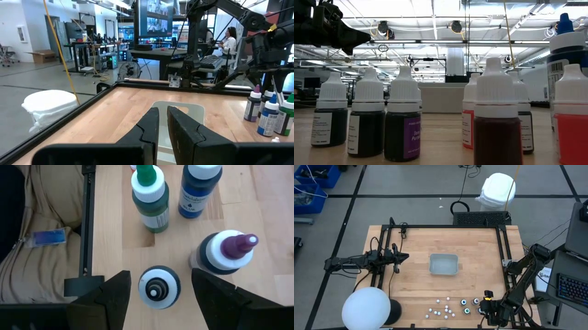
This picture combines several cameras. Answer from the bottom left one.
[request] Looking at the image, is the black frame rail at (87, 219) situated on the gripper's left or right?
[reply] Left
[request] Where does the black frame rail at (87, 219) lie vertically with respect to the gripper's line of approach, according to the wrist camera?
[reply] Up 0.017m
